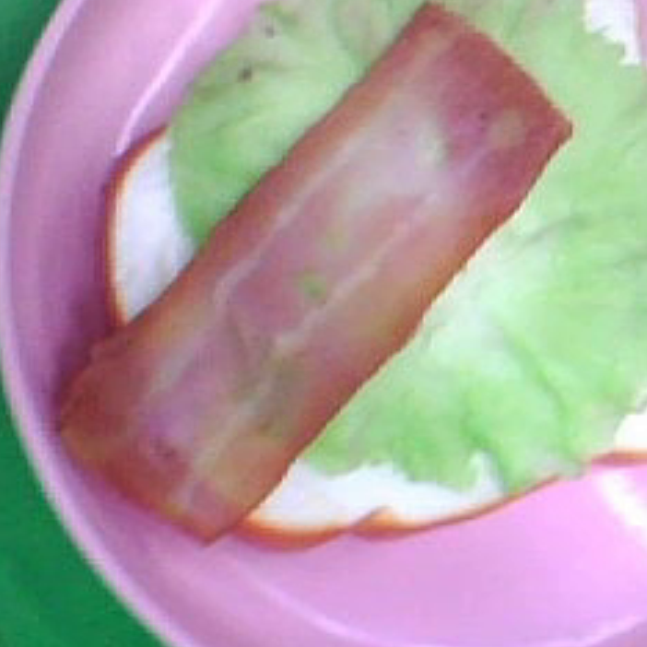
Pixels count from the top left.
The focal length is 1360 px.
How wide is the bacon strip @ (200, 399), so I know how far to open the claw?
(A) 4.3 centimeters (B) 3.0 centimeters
A
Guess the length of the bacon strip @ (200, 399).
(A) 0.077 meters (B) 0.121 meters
B
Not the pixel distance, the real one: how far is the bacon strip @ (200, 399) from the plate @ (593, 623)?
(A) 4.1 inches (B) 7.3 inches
A
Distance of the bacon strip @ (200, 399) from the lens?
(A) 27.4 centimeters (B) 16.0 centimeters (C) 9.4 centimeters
A
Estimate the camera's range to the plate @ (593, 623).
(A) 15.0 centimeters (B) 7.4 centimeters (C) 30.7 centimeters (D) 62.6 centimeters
C
